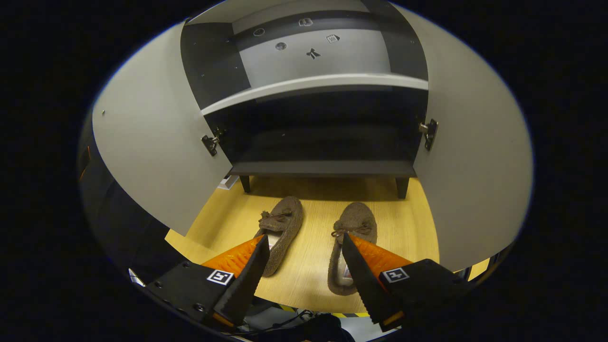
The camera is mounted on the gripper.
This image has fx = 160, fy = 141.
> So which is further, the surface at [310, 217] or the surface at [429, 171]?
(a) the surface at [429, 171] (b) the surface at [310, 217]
b
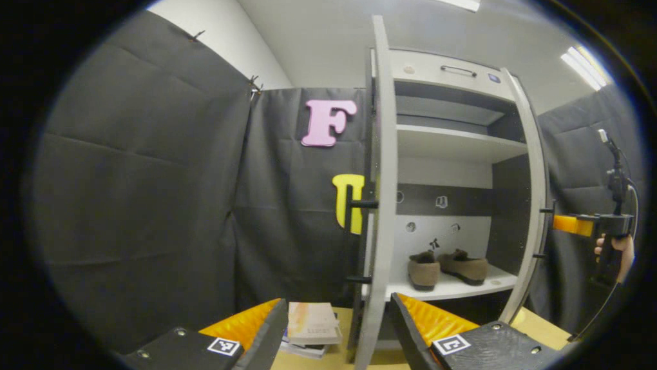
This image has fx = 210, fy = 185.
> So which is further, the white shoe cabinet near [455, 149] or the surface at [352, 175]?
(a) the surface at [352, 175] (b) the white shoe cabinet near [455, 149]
a
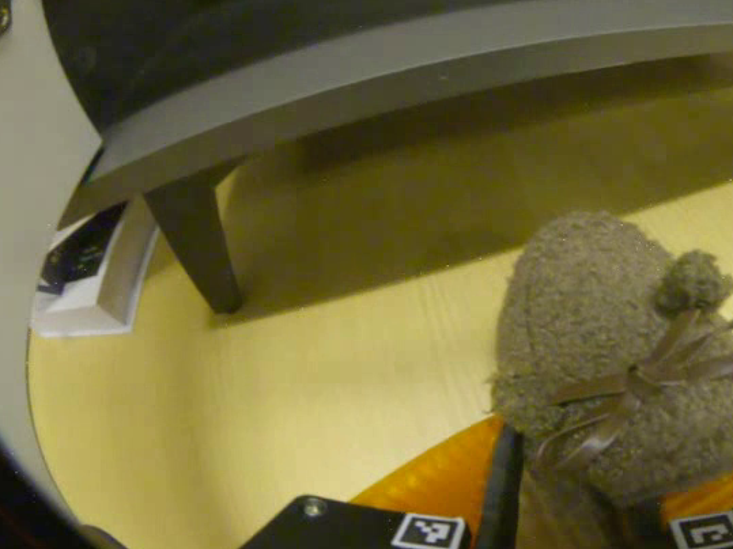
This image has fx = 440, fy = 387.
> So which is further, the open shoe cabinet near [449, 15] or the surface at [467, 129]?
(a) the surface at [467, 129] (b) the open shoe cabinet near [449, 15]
a
